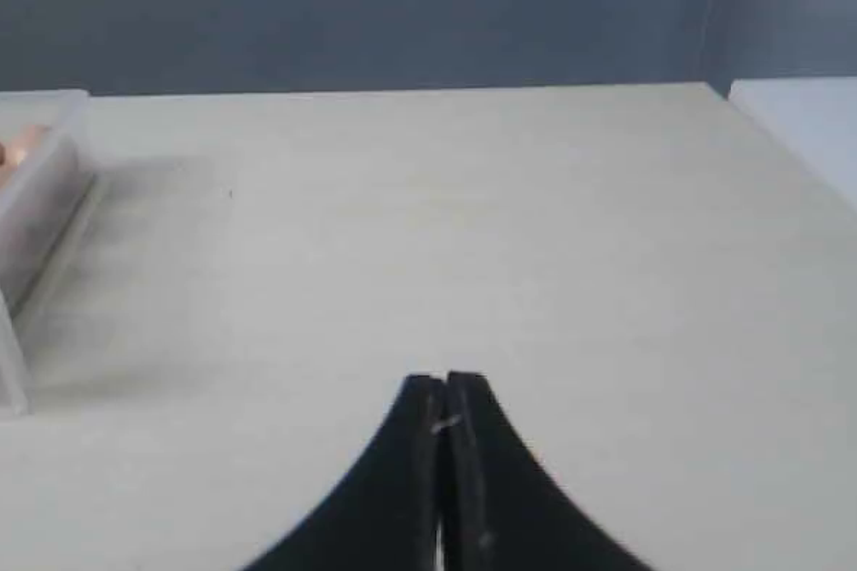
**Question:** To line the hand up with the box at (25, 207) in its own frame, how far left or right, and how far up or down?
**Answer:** left: 9.5 inches / down: 2.3 inches

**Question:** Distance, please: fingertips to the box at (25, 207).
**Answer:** about 15.2 inches

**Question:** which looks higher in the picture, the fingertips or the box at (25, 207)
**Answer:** the box at (25, 207)

